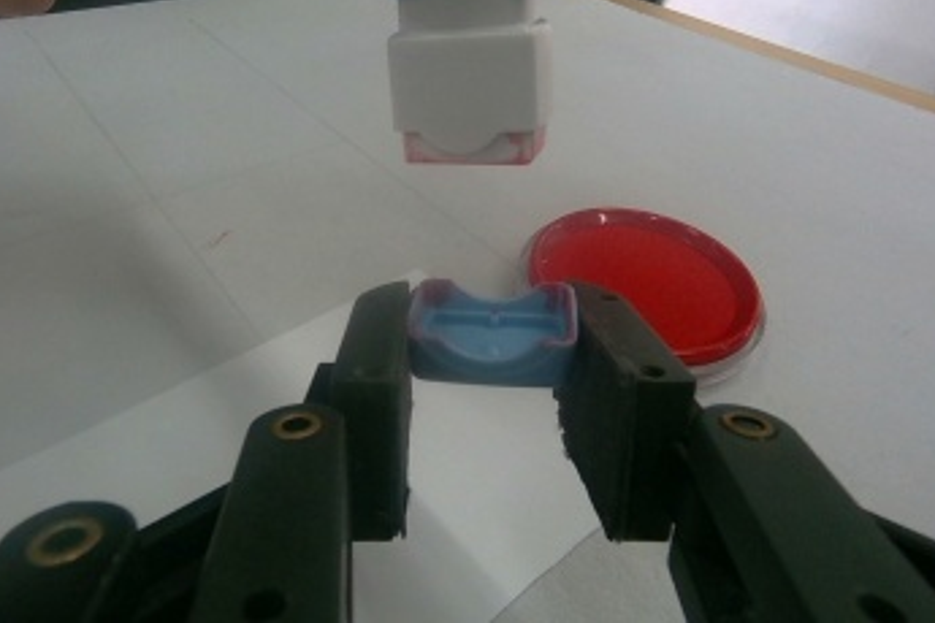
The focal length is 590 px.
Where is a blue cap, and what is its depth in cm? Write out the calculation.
Position in the image: (491, 331)
Edges: (406, 330), (574, 337)
Apparent size = sqrt((574 - 406)^2 + (337 - 330)^2) = 168 px
Real size: about 2.4 cm
Depth = focal length * real size / apparent size = 590 * 2.4 / 168 = 8.4 cm
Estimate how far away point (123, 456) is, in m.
0.154
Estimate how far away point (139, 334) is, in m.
0.186
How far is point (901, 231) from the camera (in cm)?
24.7
